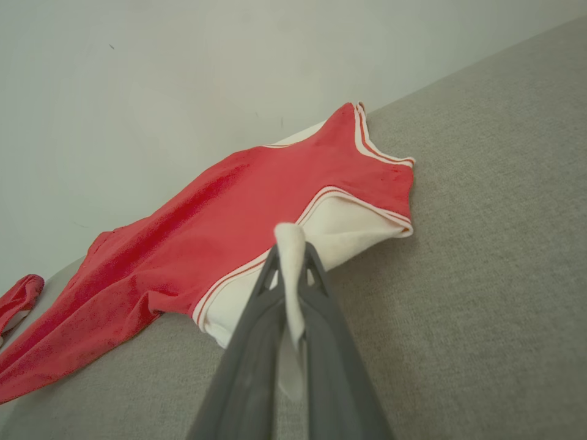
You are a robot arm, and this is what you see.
Range to the spot at pixel (412, 385)? -> 124 millimetres
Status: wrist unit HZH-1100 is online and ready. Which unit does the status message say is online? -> The status message says unit HZH-1100 is online.
Is the spot at pixel (335, 40) more than 720 millimetres from where the picture was taken? -> no
For the pale wall @ (96, 91) and the point @ (255, 208), whose distance to the camera is larger? -> the pale wall
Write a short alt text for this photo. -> Gripper over a grey surface with red and white cloth lying on it.
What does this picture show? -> A red and white piece of fabric with striped trim lies on a grey surface in front of a pale wall, with a dark gripper holding or touching something white in the foreground.
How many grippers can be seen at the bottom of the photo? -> Just one.
Tell me which of the spot at pixel (147, 80) and the spot at pixel (328, 26) is more distant from the lens. -> the spot at pixel (147, 80)
